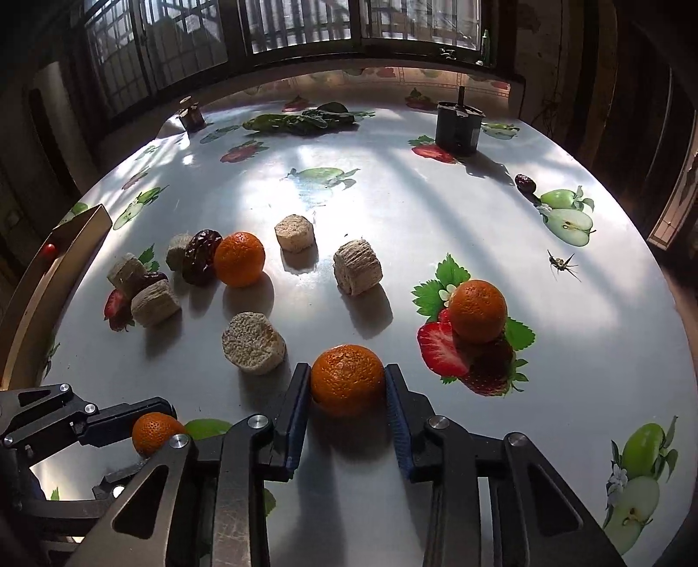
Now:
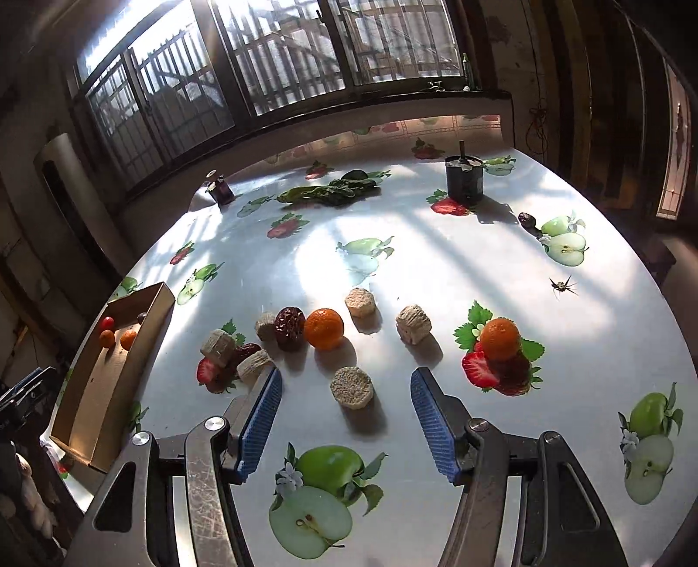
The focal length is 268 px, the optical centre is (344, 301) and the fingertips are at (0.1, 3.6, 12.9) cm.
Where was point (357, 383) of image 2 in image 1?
[257, 338]
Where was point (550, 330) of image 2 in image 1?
[542, 314]
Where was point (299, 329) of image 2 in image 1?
[210, 257]
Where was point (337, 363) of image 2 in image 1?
[247, 307]
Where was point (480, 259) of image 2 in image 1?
[461, 210]
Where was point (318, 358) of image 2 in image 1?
[227, 298]
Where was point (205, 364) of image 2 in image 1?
[115, 296]
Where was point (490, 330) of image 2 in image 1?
[465, 294]
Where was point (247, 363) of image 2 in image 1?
[142, 295]
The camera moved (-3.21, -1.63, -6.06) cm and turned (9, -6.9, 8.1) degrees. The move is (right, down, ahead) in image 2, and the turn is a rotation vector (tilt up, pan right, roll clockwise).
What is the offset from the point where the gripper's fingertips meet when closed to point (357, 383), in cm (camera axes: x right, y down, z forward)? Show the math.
Same point in image 1: (257, 338)
Lens distortion: small
Corrected for the turn = (257, 338) rotated by (-9, 6.9, -8.1) degrees = (298, 390)
Shift in x = 298 - 357 = -59 px
Pixels from centre = 298 - 344 = -46 px
Depth = (focal length * move right - pixels from centre * move ahead) / shift = (268 * (-3.21) - (-46) * (-6.06)) / (-59) = (-860.28 - 278.76) / (-59) = -1139.04 / (-59) = 19.3 cm
Right of the camera: about 1.0 cm
Down from the camera: about 6.1 cm
From the fingertips = (right, down, depth) - fingertips = (1.0, 6.1, 19.3) - (0.1, 3.6, 12.9) = (0.9, 2.5, 6.4) cm
Between the fingers? no
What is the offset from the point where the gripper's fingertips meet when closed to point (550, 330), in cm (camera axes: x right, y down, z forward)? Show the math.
Same point in image 1: (542, 314)
Lens distortion: too large to triangulate
Depth by eye: about 18.2 cm
Right of the camera: about 18.0 cm
Down from the camera: about 2.5 cm
From the fingertips = (right, down, depth) - fingertips = (18.0, 2.5, 18.2) - (0.1, 3.6, 12.9) = (17.9, -1.1, 5.3) cm
Between the fingers? no
